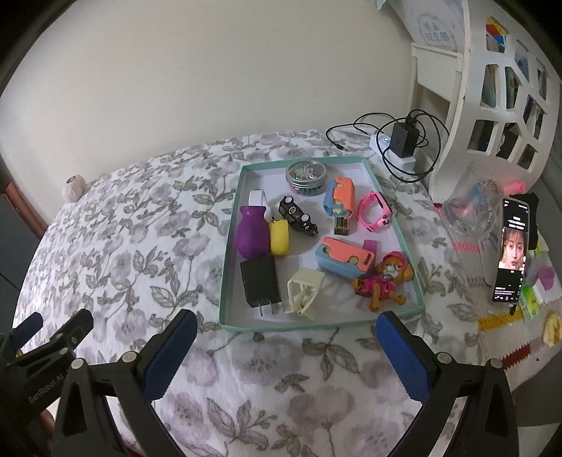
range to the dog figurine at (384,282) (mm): 223
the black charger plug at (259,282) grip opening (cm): 3.9
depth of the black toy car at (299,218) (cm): 28.8
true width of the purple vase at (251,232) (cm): 4.2
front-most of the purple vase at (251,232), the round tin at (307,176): purple vase
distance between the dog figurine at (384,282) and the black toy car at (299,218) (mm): 137
